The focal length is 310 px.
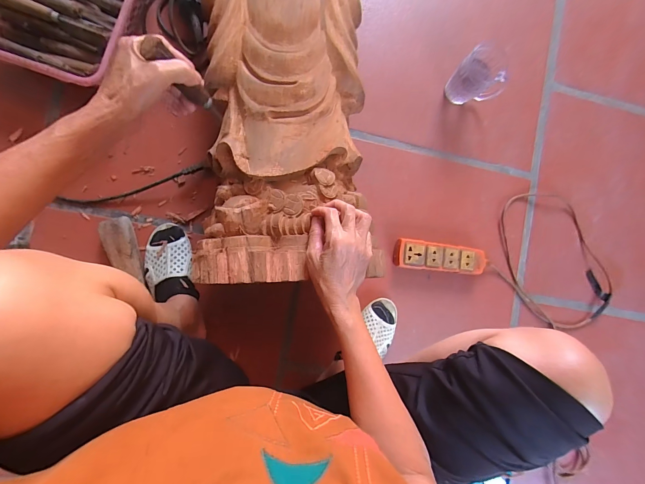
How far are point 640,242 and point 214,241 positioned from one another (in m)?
1.104

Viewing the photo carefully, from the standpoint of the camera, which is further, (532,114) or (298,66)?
(532,114)

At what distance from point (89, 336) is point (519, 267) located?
815 mm

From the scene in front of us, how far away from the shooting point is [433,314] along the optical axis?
0.704m

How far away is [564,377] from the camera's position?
31.0cm

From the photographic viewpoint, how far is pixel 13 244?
0.546 metres

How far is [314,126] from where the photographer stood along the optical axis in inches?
19.02

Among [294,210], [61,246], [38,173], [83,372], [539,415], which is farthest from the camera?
[61,246]

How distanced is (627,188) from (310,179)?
842 mm

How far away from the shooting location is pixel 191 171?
0.609 meters

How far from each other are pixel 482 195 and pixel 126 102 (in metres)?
0.718

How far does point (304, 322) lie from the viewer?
0.650 metres

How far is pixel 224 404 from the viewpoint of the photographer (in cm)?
32.1

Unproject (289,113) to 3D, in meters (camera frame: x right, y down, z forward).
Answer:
(-0.049, -0.193, 0.465)

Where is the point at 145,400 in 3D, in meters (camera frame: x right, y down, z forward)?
(-0.149, 0.133, 0.259)

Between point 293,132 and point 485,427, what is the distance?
446 millimetres

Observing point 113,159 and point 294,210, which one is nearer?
point 294,210

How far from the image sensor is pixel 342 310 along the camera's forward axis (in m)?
0.397

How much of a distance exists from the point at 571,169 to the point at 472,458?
2.517 feet

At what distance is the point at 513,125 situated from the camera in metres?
0.743

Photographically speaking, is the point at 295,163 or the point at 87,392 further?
the point at 295,163

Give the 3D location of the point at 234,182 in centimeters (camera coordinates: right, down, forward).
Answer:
(-13.4, -9.0, 47.0)

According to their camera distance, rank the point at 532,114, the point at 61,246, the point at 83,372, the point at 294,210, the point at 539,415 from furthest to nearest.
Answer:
the point at 532,114
the point at 61,246
the point at 294,210
the point at 539,415
the point at 83,372
